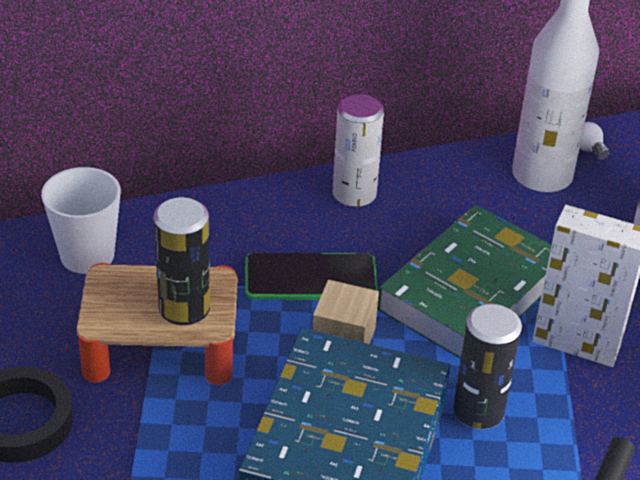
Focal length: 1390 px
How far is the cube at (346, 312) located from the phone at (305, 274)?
0.12 meters
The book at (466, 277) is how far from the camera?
1.53 meters
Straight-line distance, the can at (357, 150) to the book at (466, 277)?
0.20 meters
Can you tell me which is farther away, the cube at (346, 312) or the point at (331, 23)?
The point at (331, 23)
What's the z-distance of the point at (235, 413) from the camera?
1.42 meters
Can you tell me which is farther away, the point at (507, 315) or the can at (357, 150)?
The can at (357, 150)
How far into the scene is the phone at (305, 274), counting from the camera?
1.56 meters
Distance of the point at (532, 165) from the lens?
1.68 meters
